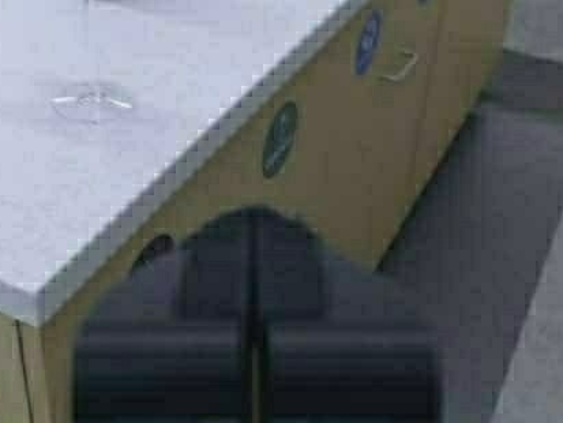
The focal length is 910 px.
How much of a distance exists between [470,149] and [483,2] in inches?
18.34

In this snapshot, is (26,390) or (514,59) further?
(514,59)

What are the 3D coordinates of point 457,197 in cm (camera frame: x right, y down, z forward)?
(43.4, -3.6, 223.5)

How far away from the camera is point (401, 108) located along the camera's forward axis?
1605mm

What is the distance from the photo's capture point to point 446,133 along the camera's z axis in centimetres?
217.6

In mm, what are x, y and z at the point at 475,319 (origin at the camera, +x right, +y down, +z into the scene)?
(402, 226, 1883)

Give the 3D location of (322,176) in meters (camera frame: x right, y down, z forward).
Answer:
(0.057, -0.049, 1.259)

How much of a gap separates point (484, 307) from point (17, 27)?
127.6 centimetres

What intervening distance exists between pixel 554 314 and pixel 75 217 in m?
1.461

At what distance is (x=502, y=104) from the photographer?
2619mm

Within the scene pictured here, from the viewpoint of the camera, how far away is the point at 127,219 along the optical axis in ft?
2.266

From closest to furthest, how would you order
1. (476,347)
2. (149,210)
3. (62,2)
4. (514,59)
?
(149,210), (62,2), (476,347), (514,59)

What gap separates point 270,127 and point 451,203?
1.283 m

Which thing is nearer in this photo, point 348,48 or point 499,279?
point 348,48

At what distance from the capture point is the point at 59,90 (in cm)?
82.3

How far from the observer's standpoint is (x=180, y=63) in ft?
2.882

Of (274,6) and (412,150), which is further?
(412,150)

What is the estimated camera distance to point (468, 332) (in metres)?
1.855

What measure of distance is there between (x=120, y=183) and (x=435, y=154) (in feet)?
4.947

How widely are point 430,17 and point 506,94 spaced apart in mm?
1167

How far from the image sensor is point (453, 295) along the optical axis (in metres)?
1.939

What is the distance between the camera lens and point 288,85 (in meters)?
1.005

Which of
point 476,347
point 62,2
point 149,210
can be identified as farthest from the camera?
point 476,347
